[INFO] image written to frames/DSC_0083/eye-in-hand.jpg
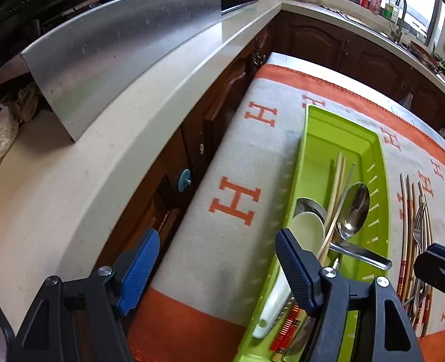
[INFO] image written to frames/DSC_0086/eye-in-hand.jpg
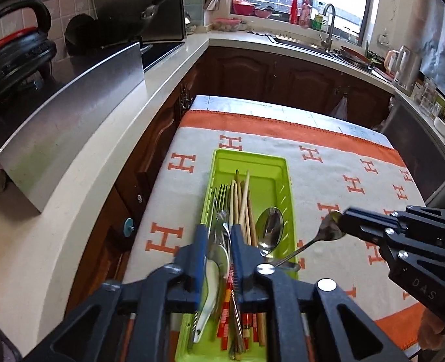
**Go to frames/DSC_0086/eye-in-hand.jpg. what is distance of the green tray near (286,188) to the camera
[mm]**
286 mm.

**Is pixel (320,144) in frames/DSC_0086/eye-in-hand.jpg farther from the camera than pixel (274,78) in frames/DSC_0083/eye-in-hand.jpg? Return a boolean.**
True

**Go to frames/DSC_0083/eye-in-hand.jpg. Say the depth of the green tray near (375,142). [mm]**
218 mm.

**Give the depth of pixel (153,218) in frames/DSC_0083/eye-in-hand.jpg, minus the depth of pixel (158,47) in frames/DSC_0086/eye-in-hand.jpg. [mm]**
-330 mm.

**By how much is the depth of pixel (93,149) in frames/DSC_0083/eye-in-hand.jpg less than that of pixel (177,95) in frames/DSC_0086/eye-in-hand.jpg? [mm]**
402 mm.

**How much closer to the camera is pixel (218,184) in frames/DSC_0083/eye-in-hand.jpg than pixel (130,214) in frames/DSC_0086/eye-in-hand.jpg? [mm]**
119 mm.

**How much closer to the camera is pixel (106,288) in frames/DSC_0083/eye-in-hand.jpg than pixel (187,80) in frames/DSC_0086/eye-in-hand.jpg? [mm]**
545 mm.

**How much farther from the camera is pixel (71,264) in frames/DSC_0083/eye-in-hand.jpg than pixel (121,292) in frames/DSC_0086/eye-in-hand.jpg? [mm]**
27 mm.

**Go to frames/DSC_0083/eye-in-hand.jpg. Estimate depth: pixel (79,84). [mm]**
112 mm.

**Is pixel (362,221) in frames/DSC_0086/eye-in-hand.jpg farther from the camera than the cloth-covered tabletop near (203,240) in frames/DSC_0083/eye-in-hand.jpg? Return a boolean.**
False

